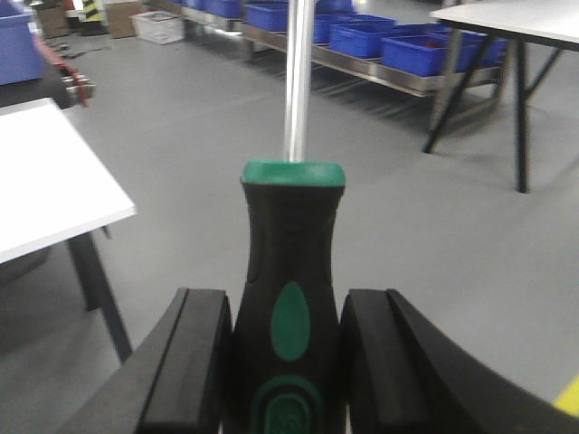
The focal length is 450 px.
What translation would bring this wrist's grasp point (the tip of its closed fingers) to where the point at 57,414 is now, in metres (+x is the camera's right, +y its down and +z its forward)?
(-0.651, 0.573, 1.152)

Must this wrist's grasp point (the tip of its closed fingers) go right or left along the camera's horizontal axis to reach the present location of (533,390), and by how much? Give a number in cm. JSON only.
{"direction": "right", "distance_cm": 70.9}

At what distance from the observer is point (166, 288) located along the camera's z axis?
5.268 feet

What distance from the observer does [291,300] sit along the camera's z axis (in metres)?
0.082

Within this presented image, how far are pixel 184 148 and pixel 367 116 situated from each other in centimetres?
121.6

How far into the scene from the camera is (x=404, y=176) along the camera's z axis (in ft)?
7.239

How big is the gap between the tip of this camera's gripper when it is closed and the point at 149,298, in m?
1.550

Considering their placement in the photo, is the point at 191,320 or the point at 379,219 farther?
the point at 379,219

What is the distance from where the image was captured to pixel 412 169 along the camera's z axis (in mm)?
2260

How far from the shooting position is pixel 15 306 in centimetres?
161.2

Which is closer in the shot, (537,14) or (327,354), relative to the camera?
(327,354)

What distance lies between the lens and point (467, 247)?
1.721 metres

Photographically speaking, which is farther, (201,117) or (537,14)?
(201,117)

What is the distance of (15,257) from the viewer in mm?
734

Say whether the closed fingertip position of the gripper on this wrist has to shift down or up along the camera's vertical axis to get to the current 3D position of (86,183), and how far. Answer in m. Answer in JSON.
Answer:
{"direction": "up", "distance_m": 0.066}

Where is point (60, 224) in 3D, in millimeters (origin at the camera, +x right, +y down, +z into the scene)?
(-391, 40, 774)

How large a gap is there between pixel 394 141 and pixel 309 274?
2561mm

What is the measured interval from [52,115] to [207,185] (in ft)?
3.456

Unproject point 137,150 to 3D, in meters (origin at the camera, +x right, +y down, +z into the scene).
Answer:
(-0.862, -0.292, 2.562)

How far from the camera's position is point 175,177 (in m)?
2.279

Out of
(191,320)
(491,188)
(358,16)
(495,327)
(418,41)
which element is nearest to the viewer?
(191,320)

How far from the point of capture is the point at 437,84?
8.273ft

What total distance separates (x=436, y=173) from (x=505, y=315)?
85.9 centimetres

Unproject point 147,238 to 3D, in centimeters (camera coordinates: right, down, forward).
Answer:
(-58.1, 15.2, 185.8)

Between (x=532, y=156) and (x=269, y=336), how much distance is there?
2725 millimetres

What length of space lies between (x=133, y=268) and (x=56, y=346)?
1.172 feet

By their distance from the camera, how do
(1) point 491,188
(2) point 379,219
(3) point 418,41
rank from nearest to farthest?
(2) point 379,219
(1) point 491,188
(3) point 418,41
